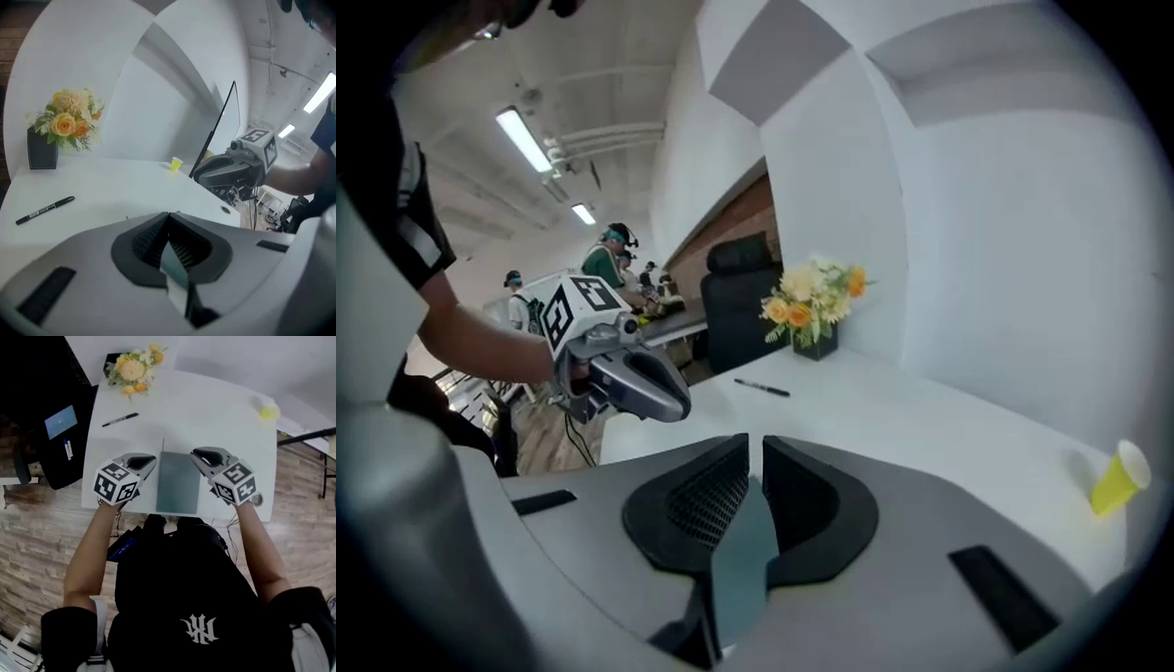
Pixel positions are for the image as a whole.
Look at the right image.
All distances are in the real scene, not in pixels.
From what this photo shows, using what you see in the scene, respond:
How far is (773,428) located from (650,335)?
1000 mm

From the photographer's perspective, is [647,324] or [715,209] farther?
[647,324]

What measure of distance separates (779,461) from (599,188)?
4517mm

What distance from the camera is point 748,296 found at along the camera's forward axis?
0.906 m

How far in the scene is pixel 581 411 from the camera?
0.175 meters

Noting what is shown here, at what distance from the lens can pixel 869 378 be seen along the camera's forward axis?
0.372 metres

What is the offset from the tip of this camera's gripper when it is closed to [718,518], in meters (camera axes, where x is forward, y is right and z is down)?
(-0.036, -0.010, 0.030)

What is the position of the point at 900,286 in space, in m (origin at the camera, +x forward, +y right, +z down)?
(0.332, 0.286, -0.101)

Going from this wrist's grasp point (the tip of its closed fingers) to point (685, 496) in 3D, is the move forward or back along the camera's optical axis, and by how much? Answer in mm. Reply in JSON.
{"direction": "back", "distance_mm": 53}

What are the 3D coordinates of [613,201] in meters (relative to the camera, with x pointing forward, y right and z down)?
(3.037, -2.904, -2.794)

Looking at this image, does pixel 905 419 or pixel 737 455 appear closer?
pixel 737 455

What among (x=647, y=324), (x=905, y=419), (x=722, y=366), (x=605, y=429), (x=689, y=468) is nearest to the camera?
(x=689, y=468)

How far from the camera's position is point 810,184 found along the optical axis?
42.3 centimetres

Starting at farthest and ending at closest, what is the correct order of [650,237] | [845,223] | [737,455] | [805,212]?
[650,237] → [805,212] → [845,223] → [737,455]

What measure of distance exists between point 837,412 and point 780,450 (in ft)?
0.862

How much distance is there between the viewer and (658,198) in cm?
245.5

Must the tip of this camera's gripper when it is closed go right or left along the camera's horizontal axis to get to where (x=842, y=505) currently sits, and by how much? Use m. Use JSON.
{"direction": "right", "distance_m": 0.034}

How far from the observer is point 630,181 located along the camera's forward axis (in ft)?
8.546

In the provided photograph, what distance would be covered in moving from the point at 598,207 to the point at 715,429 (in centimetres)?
502.2

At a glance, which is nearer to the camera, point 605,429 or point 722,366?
point 605,429

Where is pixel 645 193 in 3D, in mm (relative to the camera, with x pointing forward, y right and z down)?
(3184, -2254, -2947)

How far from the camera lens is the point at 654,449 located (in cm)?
28.7

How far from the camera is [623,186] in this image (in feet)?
8.679

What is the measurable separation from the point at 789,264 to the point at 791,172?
0.277 m

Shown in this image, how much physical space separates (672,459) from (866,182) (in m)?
0.505

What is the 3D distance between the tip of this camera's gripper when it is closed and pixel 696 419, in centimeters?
28.1

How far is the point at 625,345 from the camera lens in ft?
0.672
